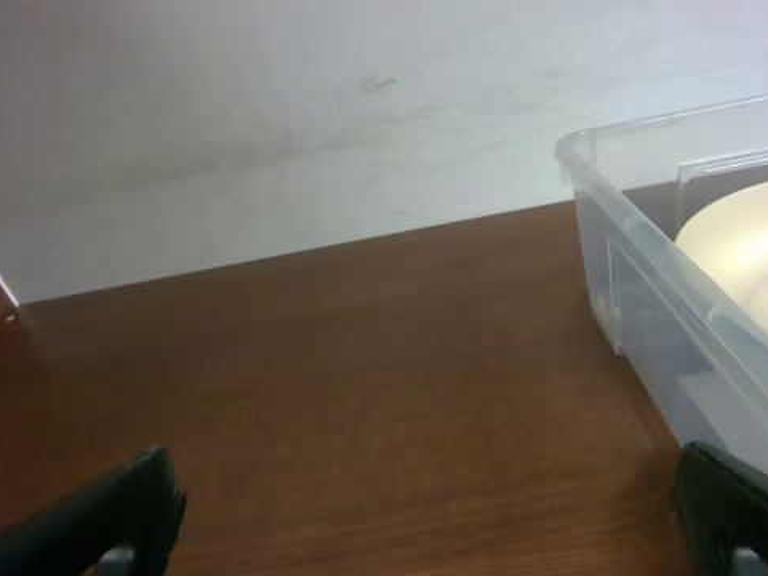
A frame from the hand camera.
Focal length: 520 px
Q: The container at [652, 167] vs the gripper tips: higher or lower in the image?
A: higher
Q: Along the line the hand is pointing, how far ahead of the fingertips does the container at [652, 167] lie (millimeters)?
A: 314
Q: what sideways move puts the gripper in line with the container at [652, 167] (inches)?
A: right 6.4
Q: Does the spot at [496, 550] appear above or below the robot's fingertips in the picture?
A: below
